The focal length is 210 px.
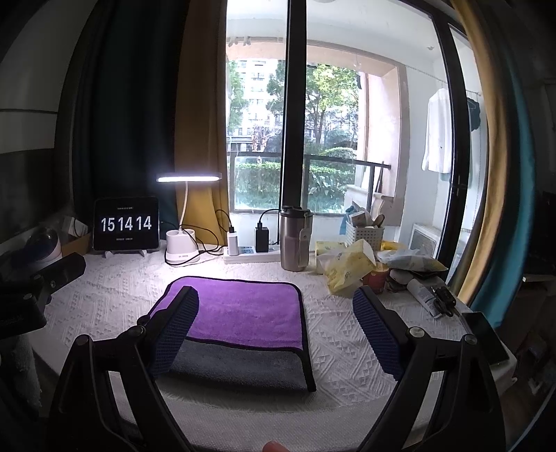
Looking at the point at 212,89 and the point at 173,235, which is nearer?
the point at 212,89

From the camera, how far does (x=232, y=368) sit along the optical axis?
0.239m

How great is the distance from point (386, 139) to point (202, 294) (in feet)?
8.398

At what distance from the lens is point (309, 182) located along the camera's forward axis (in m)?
2.295

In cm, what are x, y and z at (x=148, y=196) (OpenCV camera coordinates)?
(-42.5, -10.5, 63.0)

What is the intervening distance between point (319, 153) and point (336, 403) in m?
2.300

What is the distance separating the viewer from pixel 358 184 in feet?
7.661

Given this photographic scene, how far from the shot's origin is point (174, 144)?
1.817 ft

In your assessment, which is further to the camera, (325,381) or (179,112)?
(179,112)

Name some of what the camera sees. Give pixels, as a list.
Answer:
- phone [487, 337]

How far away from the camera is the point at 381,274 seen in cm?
42.7

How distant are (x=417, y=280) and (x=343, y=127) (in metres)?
2.103

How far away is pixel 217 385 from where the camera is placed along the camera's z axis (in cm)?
21.2

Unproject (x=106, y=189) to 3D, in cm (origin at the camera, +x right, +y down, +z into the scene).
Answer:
(-61.6, -13.7, 59.6)

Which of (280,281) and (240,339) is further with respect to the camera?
(280,281)

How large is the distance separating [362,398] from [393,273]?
13.78 inches

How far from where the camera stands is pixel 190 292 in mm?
105

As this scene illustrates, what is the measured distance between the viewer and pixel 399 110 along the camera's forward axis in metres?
1.804
